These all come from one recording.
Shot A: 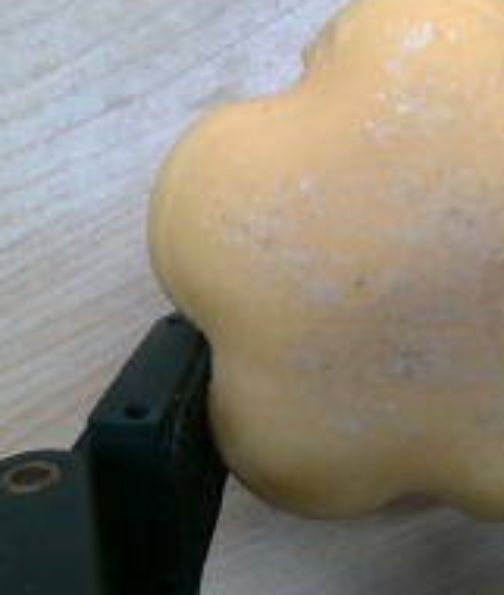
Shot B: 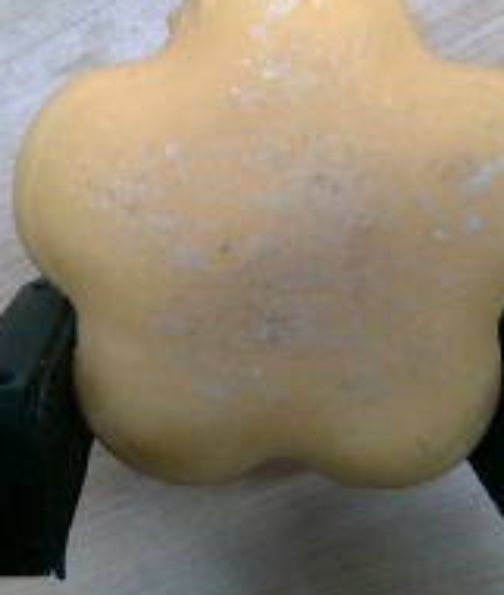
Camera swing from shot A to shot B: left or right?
Right.
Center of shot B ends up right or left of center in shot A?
Right.
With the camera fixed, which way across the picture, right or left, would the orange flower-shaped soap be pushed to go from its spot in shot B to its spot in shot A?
Right.
